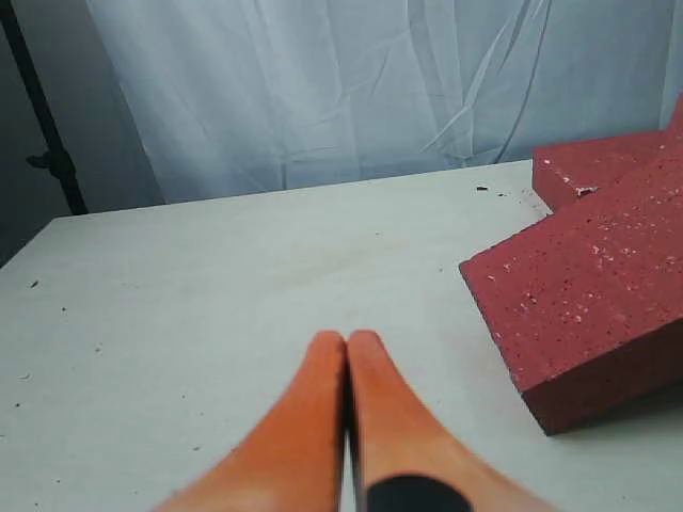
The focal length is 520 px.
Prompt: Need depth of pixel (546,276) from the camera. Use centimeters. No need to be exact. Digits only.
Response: 35

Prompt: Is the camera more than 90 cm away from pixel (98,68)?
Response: No.

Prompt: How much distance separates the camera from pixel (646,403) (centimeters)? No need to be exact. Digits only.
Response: 33

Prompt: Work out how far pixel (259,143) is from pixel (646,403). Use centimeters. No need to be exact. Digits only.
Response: 56

